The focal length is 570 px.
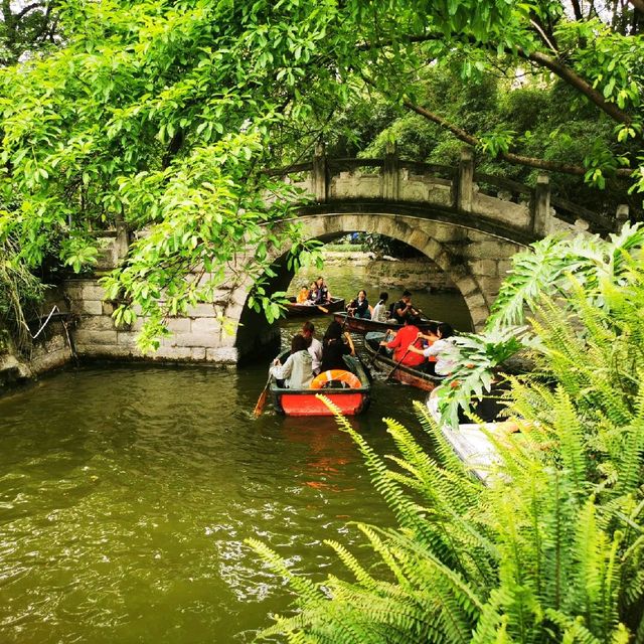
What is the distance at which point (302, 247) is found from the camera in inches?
225

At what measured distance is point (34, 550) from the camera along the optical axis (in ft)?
18.6

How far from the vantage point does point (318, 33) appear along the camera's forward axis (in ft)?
16.7

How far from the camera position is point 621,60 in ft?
20.1

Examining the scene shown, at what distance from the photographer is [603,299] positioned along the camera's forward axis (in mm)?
2738

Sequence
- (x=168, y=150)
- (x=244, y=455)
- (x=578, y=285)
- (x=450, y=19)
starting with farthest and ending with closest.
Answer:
(x=244, y=455), (x=168, y=150), (x=450, y=19), (x=578, y=285)

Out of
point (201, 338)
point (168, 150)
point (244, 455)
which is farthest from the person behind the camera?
point (201, 338)

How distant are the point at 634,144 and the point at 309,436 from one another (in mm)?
7510

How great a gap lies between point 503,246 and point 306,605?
9499 millimetres

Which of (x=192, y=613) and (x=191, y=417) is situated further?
(x=191, y=417)

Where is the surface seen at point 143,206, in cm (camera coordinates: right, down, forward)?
(-169, -109, 538)

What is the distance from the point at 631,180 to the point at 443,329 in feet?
13.5

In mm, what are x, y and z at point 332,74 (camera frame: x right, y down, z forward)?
(116, -2713, 6258)

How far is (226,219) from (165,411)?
5.77 m

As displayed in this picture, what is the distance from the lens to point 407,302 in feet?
45.2

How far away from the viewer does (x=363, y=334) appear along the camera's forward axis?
1516 centimetres

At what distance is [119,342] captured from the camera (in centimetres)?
1208

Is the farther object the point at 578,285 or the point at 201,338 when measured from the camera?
the point at 201,338

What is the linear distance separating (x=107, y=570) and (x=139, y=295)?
2665 millimetres

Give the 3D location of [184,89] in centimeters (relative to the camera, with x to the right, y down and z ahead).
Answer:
(-122, -207, 505)

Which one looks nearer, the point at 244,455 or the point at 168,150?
the point at 168,150

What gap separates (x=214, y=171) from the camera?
15.8 ft

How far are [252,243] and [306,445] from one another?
13.7ft
